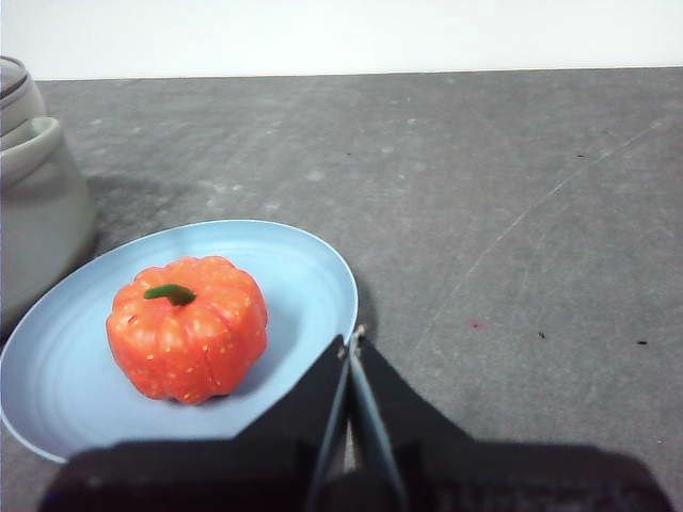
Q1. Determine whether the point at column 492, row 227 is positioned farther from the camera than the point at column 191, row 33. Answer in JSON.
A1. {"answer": false}

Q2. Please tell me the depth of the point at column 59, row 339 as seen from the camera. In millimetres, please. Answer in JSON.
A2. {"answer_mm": 292}

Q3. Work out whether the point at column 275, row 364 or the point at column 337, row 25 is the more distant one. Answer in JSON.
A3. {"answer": "point at column 337, row 25"}

